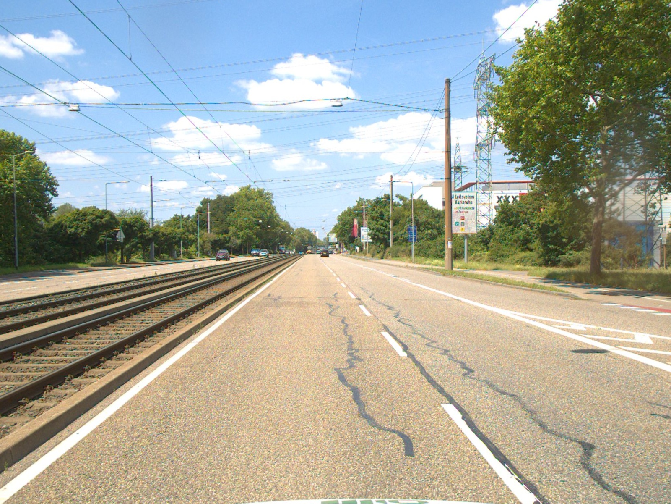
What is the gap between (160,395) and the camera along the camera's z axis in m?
7.13

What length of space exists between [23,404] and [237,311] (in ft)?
31.0

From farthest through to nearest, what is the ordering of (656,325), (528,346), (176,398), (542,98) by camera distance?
1. (542,98)
2. (656,325)
3. (528,346)
4. (176,398)

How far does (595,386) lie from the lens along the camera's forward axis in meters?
7.82

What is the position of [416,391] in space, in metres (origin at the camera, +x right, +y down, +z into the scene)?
(0.88, 1.45, 7.42)

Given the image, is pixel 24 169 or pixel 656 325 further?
pixel 24 169

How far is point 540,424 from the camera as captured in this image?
6026mm

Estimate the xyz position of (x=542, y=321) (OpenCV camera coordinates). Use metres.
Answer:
(4.42, 1.42, 14.45)

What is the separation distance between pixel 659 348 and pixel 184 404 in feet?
25.2

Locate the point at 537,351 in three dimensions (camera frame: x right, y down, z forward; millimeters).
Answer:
(3074, 1447, 10329)

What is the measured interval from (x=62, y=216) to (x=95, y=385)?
2693 inches

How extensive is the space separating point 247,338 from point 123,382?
421 centimetres

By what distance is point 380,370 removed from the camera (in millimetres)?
8698

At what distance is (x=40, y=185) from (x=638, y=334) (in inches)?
2105

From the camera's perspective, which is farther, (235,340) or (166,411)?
(235,340)

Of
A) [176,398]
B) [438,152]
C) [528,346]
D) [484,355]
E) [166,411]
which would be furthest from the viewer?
[438,152]

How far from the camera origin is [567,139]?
31.8 meters

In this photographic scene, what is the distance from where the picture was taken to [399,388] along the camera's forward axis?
7.59 m

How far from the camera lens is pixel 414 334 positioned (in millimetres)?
12461

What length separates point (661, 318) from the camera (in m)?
15.3

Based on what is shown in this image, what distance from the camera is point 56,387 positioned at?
8231 mm

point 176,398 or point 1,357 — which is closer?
point 176,398

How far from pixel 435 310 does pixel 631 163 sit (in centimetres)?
1826
